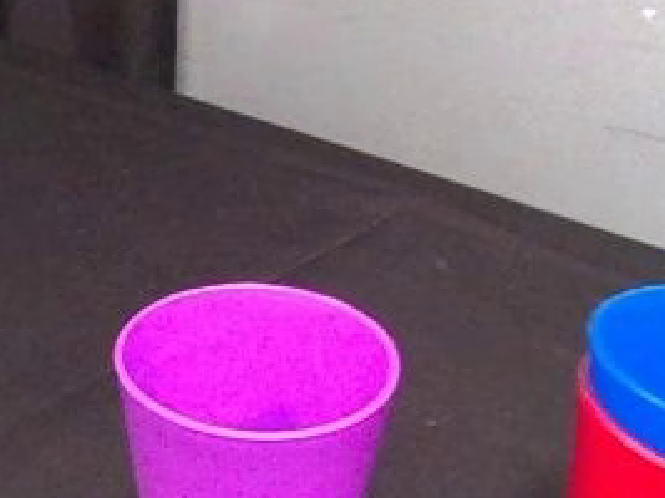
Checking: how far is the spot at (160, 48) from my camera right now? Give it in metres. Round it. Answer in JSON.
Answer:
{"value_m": 0.96}
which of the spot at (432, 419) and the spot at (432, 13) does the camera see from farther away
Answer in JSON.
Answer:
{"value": "spot at (432, 13)"}
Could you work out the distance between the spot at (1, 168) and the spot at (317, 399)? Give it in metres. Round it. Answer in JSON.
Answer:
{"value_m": 0.32}
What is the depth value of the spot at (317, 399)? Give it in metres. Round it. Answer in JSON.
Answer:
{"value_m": 0.25}
